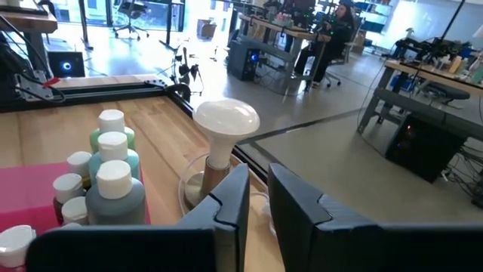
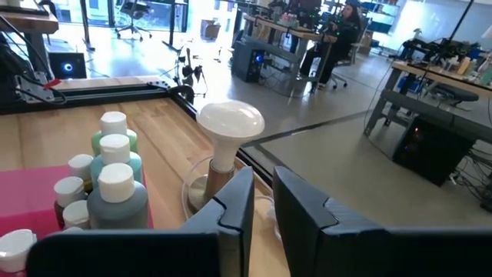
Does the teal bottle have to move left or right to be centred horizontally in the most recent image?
right
